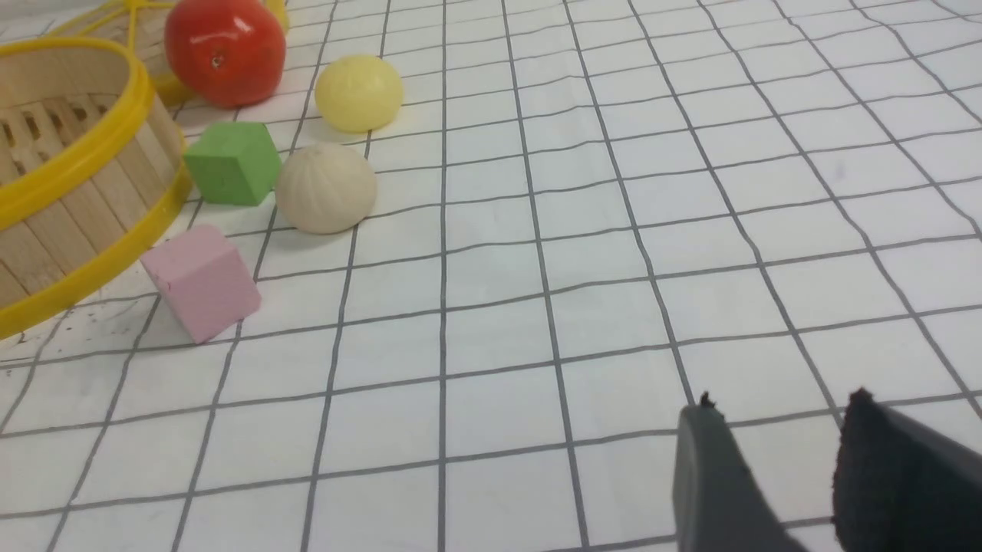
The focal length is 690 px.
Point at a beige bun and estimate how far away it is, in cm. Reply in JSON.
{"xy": [326, 188], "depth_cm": 35.1}
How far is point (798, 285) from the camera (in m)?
0.299
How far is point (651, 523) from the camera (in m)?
0.232
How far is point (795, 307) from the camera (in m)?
0.291
